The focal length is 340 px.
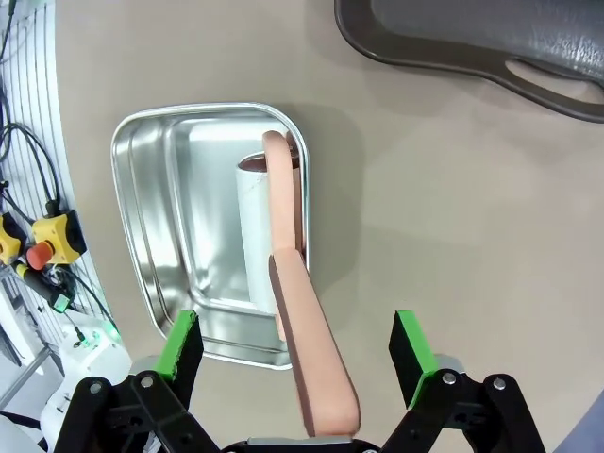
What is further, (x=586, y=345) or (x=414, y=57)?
(x=586, y=345)

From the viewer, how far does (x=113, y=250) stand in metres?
0.30

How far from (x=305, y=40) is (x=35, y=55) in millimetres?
505

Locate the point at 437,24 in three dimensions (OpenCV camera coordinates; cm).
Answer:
(8.1, -12.6, 16.7)

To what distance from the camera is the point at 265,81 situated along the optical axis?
0.21 meters

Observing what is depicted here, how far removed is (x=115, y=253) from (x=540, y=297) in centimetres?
38.9

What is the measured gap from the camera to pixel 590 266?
0.684ft

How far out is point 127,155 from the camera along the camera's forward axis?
7.80 inches

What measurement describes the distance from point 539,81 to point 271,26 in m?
0.18

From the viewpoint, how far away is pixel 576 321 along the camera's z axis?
0.23 m

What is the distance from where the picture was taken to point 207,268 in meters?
0.28

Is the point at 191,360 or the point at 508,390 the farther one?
the point at 191,360

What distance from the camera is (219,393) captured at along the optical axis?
1.193 feet

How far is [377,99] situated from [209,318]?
0.715 ft

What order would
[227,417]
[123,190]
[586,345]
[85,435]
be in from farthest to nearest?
[227,417] > [586,345] > [123,190] > [85,435]

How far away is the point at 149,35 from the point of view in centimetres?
20.7

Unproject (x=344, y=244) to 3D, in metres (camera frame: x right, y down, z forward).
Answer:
(0.030, 0.008, 0.248)

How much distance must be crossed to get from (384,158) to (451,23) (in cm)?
9.9

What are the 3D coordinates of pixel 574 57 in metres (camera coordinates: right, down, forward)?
(0.179, -0.117, 0.150)

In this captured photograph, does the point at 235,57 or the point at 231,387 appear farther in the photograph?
the point at 231,387

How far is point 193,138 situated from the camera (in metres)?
0.23

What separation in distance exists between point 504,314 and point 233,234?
0.23 metres

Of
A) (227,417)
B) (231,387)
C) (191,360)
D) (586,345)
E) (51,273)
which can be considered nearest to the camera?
(191,360)
